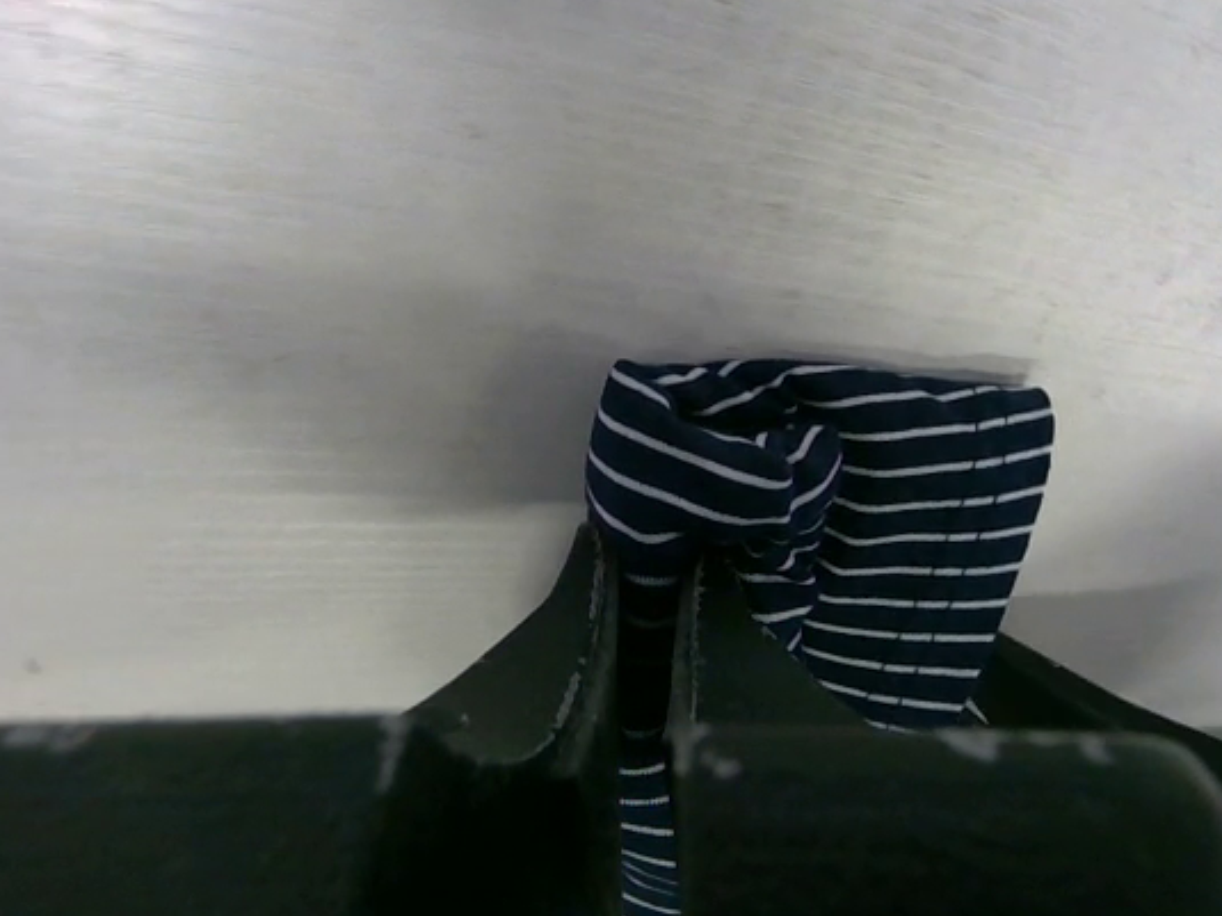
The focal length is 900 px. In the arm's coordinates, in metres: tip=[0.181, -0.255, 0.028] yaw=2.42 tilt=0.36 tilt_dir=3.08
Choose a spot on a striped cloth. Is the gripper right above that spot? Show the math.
Striped cloth: at (869, 499)
Spot straight below the gripper: (645, 481)
Gap right in the picture ≈ 0.037 m
Gap up in the picture ≈ 0.000 m
Picture right, in the arm's axes = (cos(yaw), sin(yaw)) = (cos(2.42), sin(2.42)) = (-0.751, 0.661)
Picture up, in the arm's axes = (-sin(yaw), cos(yaw)) = (-0.661, -0.751)
Move = gap right × picture right + gap up × picture up = 0.037 × (-0.751, 0.661) + 0.000 × (-0.661, -0.751) = (-0.028, 0.024) m
Goal = tip + move = (0.181, -0.255) + (-0.028, 0.024) = (0.153, -0.231) m
Length of the move = √((-0.028)² + 0.024²) = 0.037 m
Lined up (within 0.02 m)? 0.037 ≥ 0.02, so no
